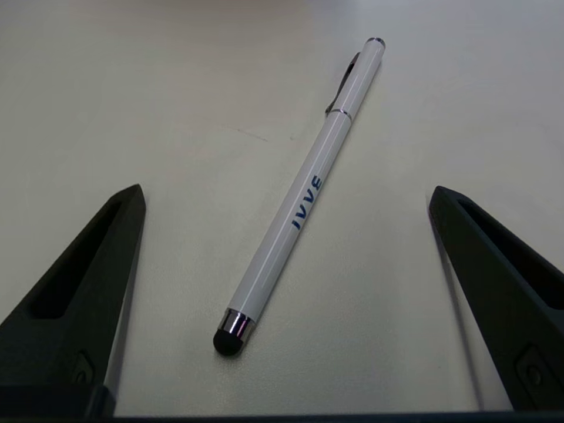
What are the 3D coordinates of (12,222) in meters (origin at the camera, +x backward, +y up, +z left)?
(-0.121, -0.004, 0.090)

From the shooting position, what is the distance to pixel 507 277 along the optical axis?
0.278ft

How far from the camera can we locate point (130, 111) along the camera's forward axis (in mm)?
147

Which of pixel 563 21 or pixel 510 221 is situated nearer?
pixel 510 221

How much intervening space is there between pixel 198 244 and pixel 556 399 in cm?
9.5

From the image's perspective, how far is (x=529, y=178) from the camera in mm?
141

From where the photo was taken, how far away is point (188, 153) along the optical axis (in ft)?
0.456

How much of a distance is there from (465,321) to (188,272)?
84 millimetres

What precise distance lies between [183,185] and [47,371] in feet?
0.264

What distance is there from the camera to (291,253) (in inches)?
4.78

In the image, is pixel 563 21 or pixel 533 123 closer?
pixel 533 123

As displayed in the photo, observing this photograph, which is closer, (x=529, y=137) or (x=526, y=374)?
(x=526, y=374)

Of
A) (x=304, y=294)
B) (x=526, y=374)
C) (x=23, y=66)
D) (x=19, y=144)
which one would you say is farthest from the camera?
(x=23, y=66)

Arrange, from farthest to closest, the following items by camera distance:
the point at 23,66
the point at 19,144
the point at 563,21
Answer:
the point at 563,21 > the point at 23,66 > the point at 19,144

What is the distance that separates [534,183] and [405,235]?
55 mm

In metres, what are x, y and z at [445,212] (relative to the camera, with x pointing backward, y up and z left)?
(-0.116, 0.000, -0.049)

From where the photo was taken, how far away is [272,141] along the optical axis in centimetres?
14.4

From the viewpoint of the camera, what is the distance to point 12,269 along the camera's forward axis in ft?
0.370

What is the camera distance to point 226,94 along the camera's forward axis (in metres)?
0.155

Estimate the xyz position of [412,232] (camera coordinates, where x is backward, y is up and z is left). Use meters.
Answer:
(-0.128, -0.007, -0.043)

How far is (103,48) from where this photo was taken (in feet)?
0.542

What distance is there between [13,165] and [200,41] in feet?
0.307

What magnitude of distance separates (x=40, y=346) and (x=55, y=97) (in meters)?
0.121
